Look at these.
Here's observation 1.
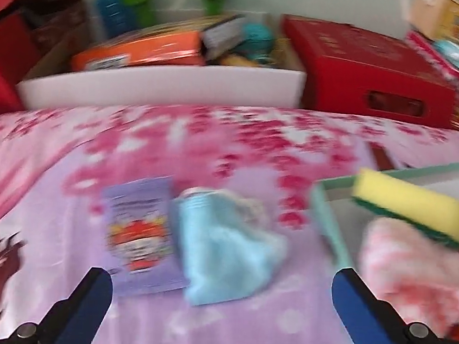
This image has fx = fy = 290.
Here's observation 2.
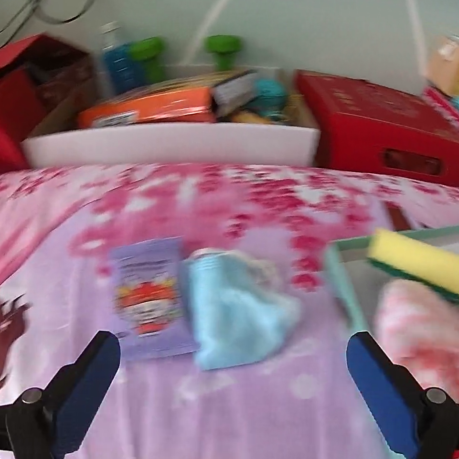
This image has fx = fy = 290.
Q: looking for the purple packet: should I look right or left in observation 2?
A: left
